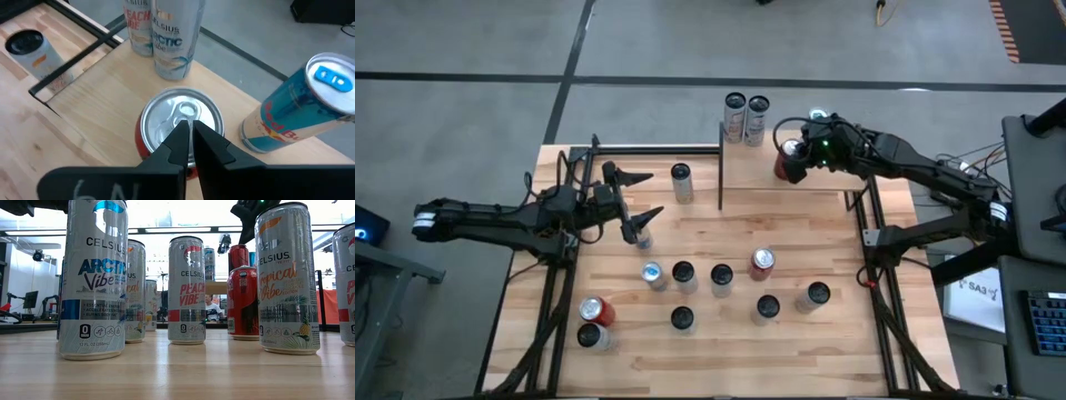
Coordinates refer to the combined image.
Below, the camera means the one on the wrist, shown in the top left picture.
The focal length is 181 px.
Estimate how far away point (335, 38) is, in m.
1.82
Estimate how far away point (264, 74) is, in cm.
154.7
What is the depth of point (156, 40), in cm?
21.3
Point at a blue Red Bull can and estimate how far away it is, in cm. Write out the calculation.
Position in the image: (300, 111)
Edge pixels: (289, 77), (311, 136)
Size in the image = sqrt((311 - 289)^2 + (136 - 77)^2) = 63 px
Actual size: about 5.2 cm
Distance = focal length * actual size / size in the image = 181 * 5.2 / 63 = 14.9 cm
